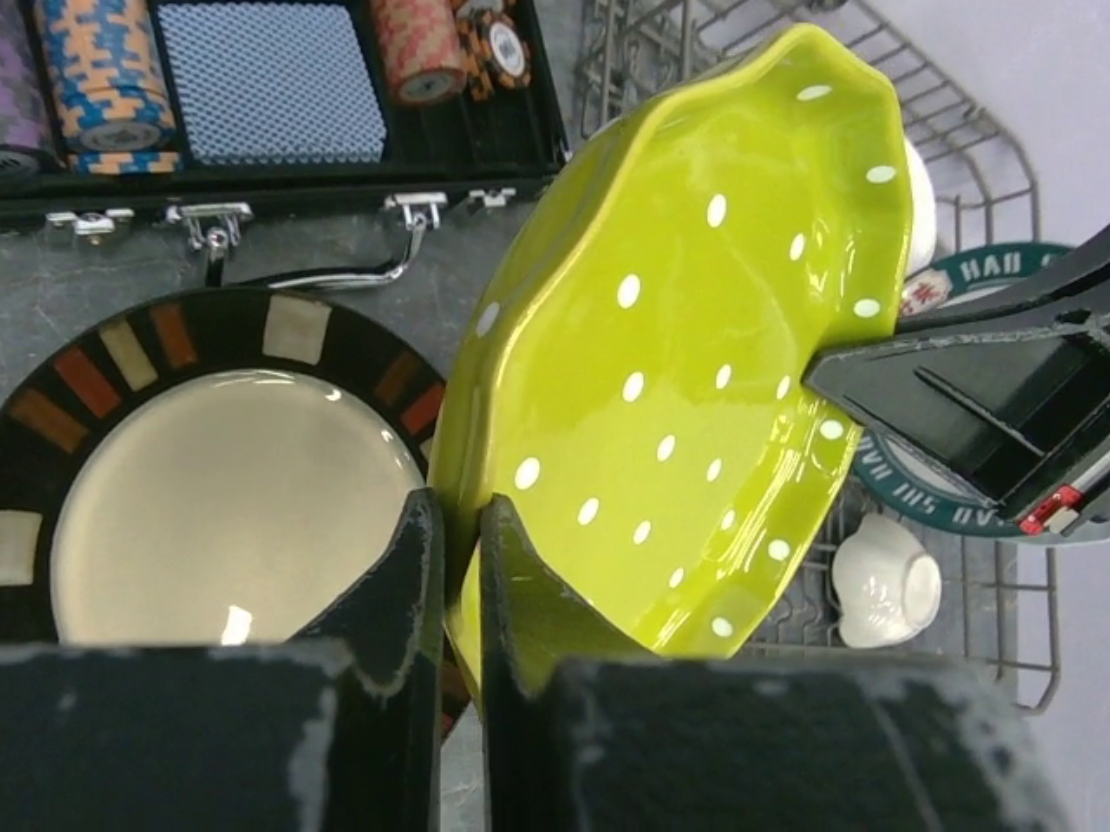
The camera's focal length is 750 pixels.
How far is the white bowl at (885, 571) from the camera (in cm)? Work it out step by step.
Actual size ≈ 7.8 cm
Edges: (834, 586), (939, 571)
Apparent size = √((939 - 834)² + (586 - 571)²) = 106 px
Distance from the camera = focal length · actual size / apparent size = 750 · 7.8 / 106 = 55.2 cm
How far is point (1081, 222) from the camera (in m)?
0.684
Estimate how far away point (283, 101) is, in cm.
32.2
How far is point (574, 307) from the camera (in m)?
0.163
